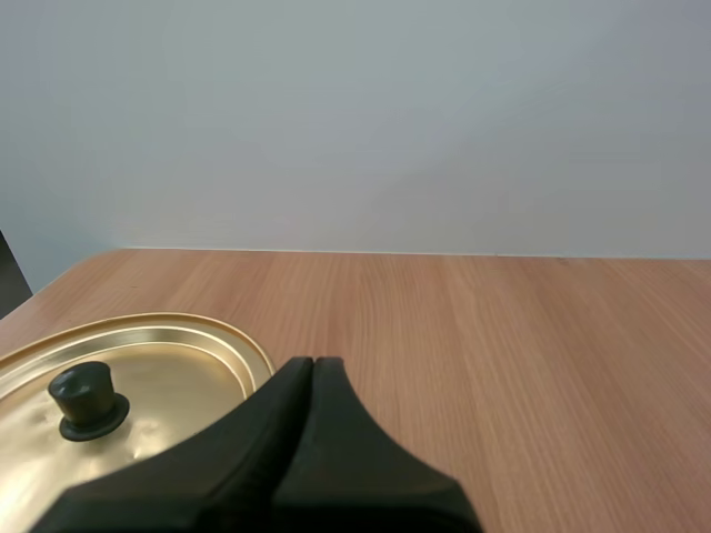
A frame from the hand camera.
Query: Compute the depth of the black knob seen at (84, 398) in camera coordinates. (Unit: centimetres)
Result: The depth is 17.9 centimetres.
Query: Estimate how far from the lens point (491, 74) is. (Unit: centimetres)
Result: I'd say 40.6 centimetres.
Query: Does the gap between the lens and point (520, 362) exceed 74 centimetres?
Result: no
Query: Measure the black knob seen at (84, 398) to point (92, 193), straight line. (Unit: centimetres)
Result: Around 39.0 centimetres, point to point.
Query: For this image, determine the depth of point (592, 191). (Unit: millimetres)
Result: Looks like 457 millimetres.
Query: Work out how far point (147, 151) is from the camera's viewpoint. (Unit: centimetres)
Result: The camera is 46.0 centimetres from point (147, 151).
